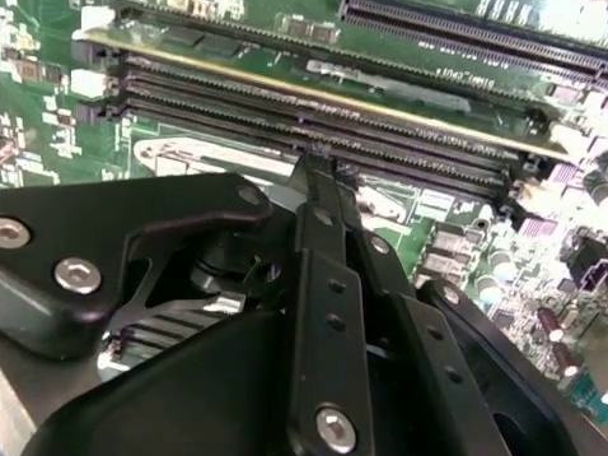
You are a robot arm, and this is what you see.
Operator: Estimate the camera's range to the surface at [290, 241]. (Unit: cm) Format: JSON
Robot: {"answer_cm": 11.0}
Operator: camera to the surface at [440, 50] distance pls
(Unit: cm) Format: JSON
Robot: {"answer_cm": 15.3}
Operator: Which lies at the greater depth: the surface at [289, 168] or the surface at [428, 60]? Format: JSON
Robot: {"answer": "surface at [289, 168]"}
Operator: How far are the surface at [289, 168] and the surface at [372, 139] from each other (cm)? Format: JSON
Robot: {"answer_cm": 3.1}
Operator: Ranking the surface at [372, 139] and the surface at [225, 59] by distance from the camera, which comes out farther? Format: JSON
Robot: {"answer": "surface at [372, 139]"}
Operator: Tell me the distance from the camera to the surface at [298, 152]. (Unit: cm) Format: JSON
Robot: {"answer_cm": 17.3}
